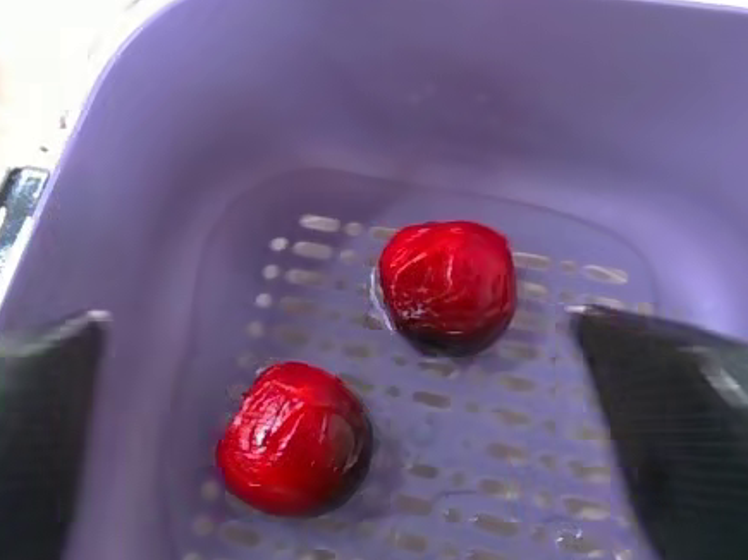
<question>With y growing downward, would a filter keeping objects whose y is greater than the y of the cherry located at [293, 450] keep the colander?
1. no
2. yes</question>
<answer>1.</answer>
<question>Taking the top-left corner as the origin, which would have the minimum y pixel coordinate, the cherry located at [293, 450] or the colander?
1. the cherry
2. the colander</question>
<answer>2.</answer>
